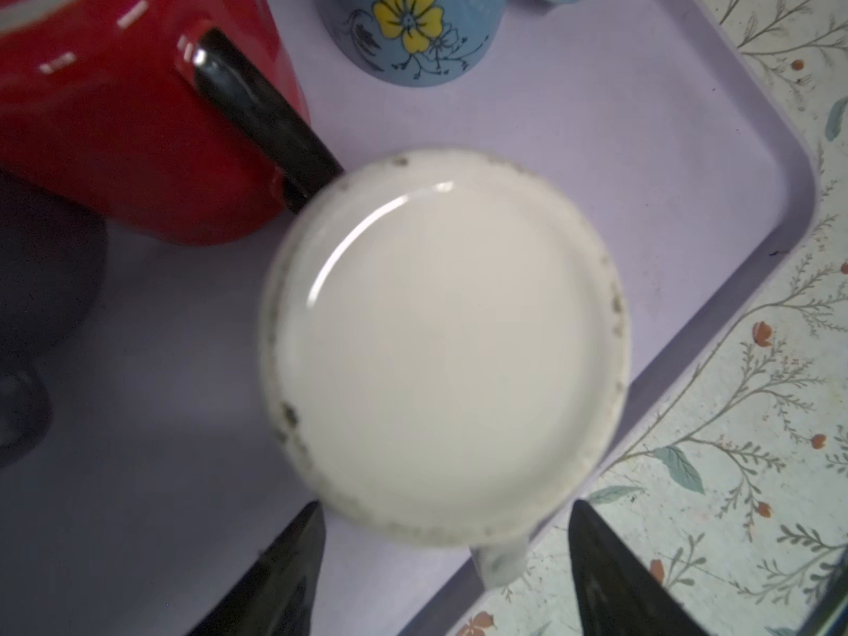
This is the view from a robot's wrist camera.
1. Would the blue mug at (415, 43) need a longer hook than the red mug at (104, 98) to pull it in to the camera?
yes
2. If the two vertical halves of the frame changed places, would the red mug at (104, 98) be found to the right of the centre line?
yes
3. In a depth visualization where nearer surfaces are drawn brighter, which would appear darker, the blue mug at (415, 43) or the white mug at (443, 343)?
the blue mug
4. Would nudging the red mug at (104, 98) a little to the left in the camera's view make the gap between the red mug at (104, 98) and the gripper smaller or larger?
larger
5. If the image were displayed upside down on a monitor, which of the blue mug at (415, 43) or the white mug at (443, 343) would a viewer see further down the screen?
the blue mug
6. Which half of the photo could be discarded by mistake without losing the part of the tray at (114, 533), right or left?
right
